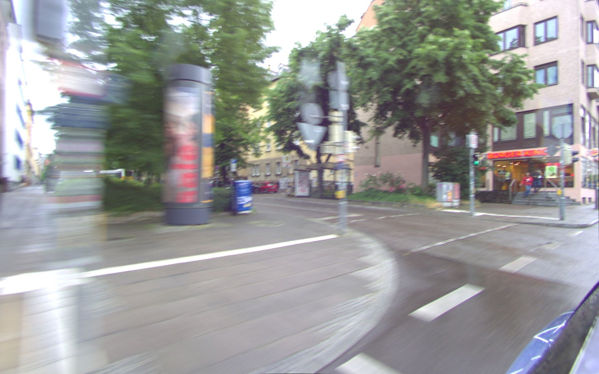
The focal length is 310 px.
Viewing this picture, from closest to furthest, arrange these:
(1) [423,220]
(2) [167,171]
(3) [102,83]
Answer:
1. (3) [102,83]
2. (2) [167,171]
3. (1) [423,220]

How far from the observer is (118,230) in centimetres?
888

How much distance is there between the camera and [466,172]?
1974 cm

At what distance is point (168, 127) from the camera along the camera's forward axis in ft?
31.3

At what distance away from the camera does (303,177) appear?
2600cm

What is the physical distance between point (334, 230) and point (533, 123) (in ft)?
75.0

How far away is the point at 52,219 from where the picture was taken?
1132 cm

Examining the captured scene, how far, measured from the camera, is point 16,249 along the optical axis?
635 cm

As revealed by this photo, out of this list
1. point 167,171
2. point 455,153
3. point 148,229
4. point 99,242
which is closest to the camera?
point 99,242

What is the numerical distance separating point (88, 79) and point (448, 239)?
8.32m

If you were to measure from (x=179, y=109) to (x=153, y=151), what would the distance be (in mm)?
2986

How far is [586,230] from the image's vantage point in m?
10.0

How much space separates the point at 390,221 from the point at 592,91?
2338 centimetres

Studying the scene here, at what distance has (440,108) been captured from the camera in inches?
833

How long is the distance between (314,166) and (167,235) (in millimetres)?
17619

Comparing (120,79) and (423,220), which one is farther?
(423,220)

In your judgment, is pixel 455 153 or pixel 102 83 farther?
pixel 455 153

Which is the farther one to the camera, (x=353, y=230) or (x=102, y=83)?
(x=353, y=230)

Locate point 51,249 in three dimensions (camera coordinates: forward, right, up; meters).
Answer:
(6.25, -4.93, -1.29)

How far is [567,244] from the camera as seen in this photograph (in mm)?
7677

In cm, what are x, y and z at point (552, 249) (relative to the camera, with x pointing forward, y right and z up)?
(705, 584, -145)

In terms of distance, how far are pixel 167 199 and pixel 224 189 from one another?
14.2ft

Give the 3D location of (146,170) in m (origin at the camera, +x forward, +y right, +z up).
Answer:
(10.88, -5.23, 0.45)
